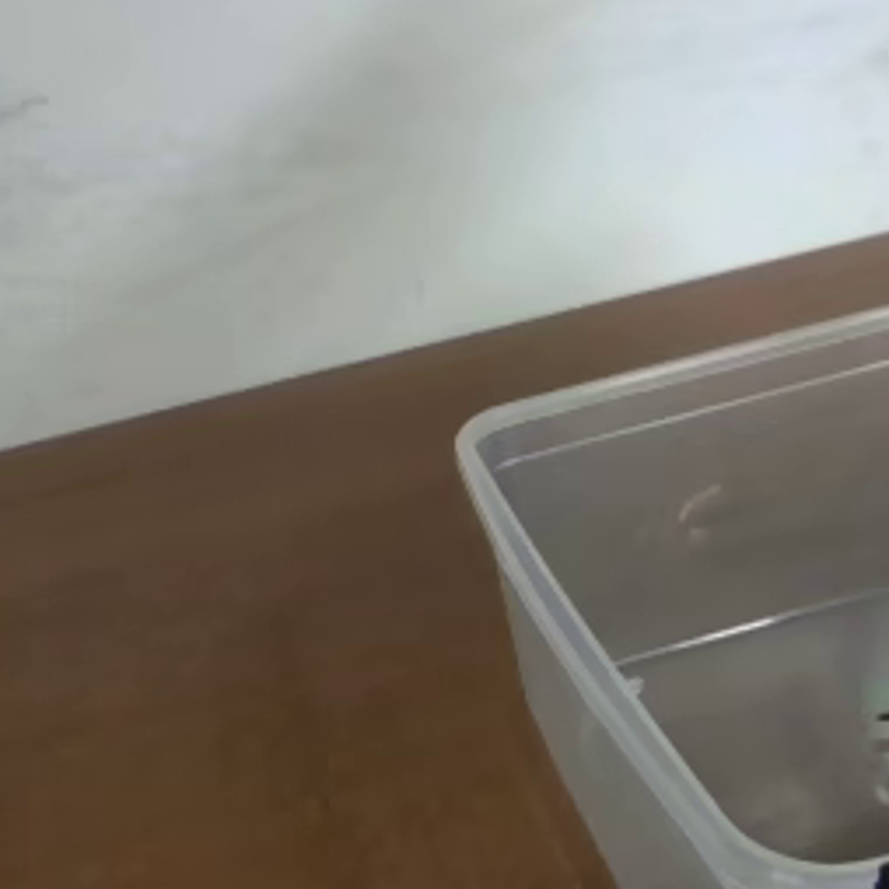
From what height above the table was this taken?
247 mm
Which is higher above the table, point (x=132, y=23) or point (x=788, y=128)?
point (x=132, y=23)
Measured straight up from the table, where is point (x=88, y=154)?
139 mm
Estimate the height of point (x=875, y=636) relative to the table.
0 mm
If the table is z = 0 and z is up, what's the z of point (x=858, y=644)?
0 mm
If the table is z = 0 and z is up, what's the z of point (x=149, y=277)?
73 mm
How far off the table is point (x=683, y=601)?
21 mm
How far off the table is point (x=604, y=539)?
52 mm
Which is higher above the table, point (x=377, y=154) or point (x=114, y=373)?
point (x=377, y=154)
